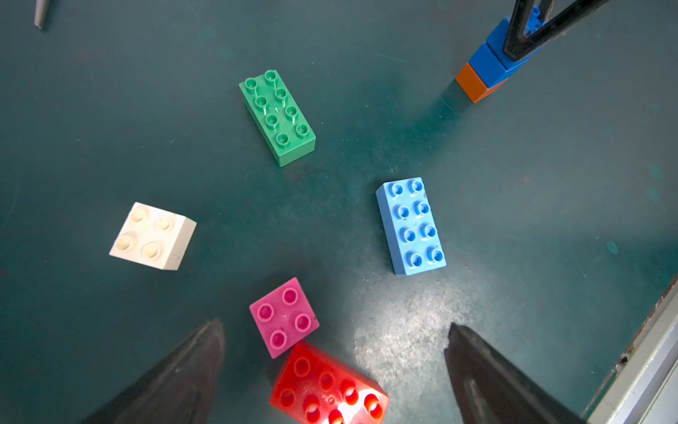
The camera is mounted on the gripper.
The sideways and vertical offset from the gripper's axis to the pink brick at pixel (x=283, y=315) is 31 mm left and 29 mm down.
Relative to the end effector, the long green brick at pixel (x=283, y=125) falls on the left.
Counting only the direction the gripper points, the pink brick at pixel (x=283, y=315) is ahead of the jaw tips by 36 mm.
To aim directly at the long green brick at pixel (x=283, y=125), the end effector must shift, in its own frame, up.
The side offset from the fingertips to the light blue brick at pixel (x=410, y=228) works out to 51 mm right.
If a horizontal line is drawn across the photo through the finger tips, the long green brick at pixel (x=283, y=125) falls above it.
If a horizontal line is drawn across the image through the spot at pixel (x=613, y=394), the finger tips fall above it.
